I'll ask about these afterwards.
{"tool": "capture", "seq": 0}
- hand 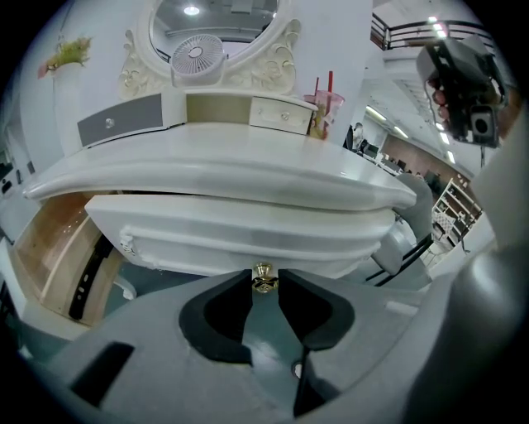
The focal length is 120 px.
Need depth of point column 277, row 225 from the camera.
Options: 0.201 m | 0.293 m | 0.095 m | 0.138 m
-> 0.095 m
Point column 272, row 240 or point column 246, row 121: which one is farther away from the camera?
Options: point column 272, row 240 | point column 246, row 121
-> point column 246, row 121
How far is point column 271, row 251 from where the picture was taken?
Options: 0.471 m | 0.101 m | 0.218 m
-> 0.101 m
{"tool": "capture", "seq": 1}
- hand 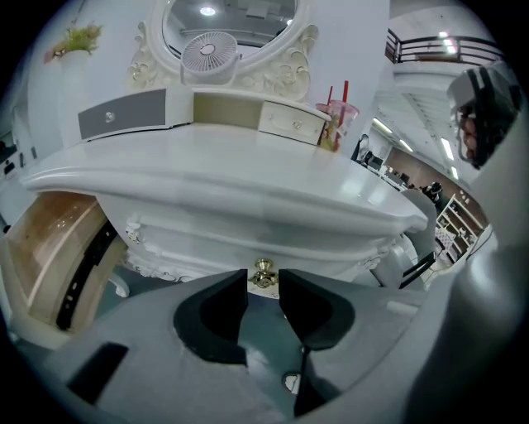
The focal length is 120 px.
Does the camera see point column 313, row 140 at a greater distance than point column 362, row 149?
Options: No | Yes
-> No
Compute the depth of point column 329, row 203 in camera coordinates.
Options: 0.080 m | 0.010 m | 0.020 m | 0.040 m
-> 0.080 m
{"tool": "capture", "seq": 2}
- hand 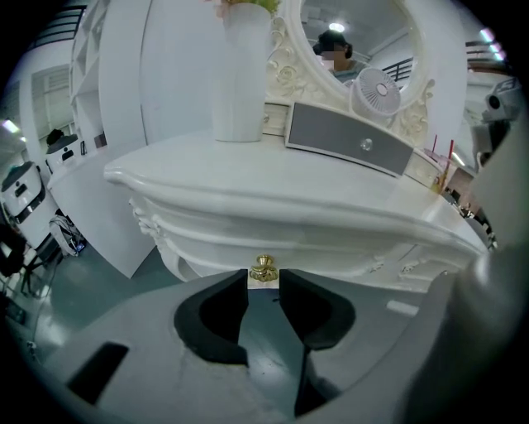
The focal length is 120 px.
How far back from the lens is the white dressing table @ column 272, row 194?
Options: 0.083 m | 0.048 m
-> 0.083 m
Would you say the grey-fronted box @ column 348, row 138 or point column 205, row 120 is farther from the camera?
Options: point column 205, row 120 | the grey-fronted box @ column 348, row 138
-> point column 205, row 120
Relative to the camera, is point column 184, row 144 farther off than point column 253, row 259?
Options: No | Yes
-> Yes
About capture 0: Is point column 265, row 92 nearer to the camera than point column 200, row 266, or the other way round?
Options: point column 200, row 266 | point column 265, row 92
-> point column 200, row 266
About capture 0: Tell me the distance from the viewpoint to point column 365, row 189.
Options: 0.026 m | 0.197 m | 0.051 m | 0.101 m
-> 0.101 m
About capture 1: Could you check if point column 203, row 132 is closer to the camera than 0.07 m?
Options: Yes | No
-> No
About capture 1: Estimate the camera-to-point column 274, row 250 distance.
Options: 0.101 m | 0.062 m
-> 0.101 m
